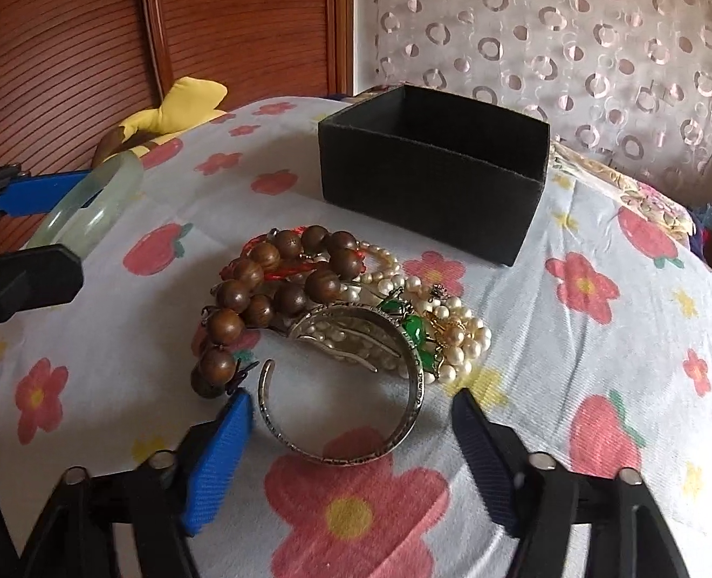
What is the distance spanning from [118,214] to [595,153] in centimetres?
214.8

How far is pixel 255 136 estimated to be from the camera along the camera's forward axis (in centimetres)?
30.8

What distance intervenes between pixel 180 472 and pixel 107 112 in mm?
881

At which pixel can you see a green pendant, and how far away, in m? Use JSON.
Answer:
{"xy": [416, 329], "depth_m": 0.131}

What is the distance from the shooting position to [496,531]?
0.089m

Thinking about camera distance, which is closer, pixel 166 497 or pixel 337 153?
pixel 166 497

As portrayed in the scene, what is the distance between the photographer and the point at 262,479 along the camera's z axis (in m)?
0.105

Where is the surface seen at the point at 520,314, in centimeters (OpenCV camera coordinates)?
(8.4, 1.2, 15.5)

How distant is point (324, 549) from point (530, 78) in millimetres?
2097

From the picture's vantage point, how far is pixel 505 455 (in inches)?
2.90

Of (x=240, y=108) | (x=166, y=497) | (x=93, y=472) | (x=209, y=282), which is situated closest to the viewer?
(x=166, y=497)

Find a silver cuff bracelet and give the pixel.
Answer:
(354, 377)

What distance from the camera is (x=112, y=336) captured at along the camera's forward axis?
0.145 meters

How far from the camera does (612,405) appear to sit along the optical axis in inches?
4.62

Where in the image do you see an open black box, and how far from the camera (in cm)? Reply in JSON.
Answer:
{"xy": [434, 171], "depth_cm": 15.8}

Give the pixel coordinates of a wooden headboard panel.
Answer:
[57,42]

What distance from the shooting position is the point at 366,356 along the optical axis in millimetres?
133

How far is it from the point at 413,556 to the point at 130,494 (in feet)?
0.300

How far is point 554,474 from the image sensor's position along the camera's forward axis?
6.3cm

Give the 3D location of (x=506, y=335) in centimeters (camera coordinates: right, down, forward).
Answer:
(7.2, 2.1, 14.7)

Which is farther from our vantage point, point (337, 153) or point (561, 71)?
point (561, 71)
